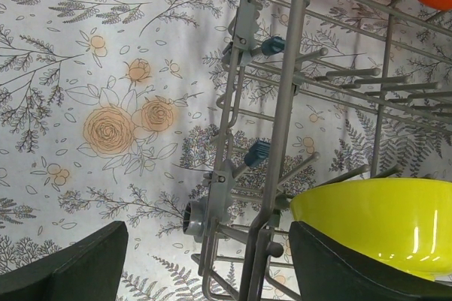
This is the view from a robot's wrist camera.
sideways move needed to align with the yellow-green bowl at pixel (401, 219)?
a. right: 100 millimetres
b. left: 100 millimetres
a

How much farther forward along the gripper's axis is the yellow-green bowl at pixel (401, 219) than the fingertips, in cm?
1.2 centimetres.

